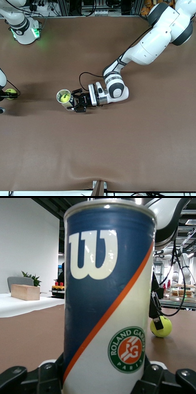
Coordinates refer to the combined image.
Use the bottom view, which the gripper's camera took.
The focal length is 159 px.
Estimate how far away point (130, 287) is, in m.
0.10
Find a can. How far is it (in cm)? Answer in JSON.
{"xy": [106, 300], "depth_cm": 9.6}
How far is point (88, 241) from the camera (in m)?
0.09
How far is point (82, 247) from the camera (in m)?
0.10
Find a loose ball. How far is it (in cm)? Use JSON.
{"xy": [166, 328], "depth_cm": 47.2}
